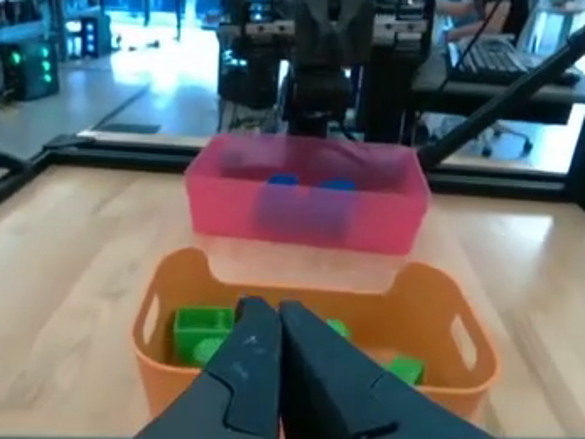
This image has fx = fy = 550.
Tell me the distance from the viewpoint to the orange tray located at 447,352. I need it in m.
0.373 meters.
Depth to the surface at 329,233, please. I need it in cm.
56.9 centimeters.
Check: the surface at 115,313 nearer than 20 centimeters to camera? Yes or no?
No.
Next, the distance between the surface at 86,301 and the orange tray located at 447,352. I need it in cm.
29.0 centimeters.
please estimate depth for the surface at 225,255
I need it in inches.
21.6 inches.
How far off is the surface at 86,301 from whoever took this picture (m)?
0.451 meters.
